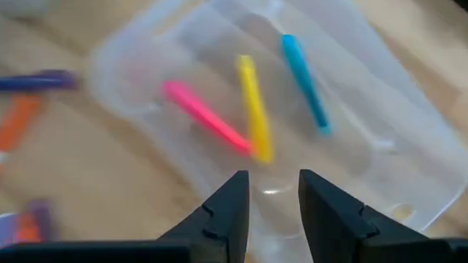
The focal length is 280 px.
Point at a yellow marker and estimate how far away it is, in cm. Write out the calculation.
Position in the image: (259, 125)
Edge pixels: (244, 55), (265, 162)
Apparent size = √((265 − 244)² + (162 − 55)²) = 109 px
Real size ≈ 8.8 cm
Depth = focal length × real size / apparent size = 280 × 8.8 / 109 = 22.6 cm
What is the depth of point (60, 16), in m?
0.213
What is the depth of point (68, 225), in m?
0.217
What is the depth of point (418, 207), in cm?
24.6
